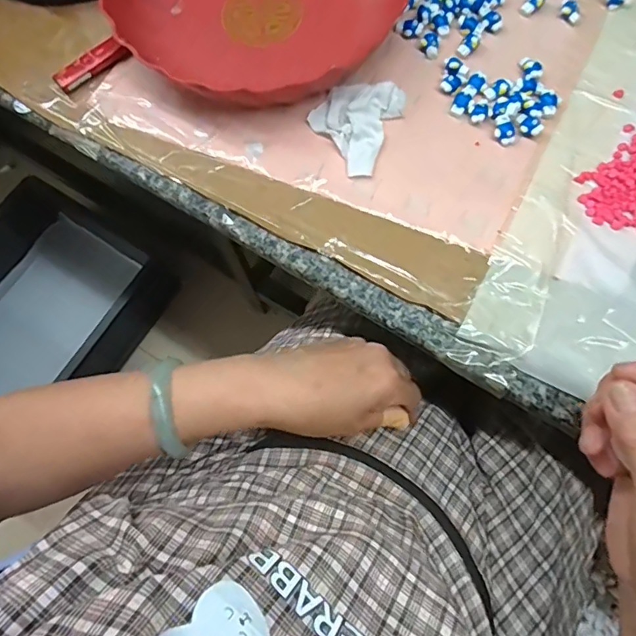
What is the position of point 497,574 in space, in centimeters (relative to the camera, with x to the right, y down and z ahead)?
(13.2, 18.8, 36.6)

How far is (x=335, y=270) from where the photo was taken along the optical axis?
1.217ft

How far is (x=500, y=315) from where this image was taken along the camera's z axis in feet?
1.140

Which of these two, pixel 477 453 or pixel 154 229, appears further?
pixel 154 229

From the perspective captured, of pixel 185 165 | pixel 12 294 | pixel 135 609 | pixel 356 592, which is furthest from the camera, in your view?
pixel 12 294

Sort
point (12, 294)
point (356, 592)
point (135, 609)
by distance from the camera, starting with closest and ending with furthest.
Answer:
point (135, 609)
point (356, 592)
point (12, 294)

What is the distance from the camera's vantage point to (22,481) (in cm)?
29.5

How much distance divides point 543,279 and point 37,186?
3.651 feet

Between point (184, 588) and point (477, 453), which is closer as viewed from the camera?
point (184, 588)

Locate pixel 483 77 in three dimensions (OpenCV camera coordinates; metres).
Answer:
(0.133, -0.194, 0.402)

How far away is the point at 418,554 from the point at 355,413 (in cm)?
9.2

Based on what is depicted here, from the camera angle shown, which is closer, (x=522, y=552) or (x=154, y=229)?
(x=522, y=552)

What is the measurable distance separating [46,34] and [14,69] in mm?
43

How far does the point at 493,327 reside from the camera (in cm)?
34.6

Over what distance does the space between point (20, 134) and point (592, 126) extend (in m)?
1.421

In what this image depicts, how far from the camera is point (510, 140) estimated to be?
0.386 meters

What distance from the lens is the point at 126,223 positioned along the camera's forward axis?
1232mm

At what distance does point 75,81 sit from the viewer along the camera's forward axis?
16.63 inches

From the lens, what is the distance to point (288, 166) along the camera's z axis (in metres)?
0.392

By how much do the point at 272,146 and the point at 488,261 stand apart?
19.0 cm

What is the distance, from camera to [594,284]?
13.77 inches

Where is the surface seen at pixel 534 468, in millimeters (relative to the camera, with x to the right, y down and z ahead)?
(171, 119, 395)

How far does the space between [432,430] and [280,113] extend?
11.27 inches
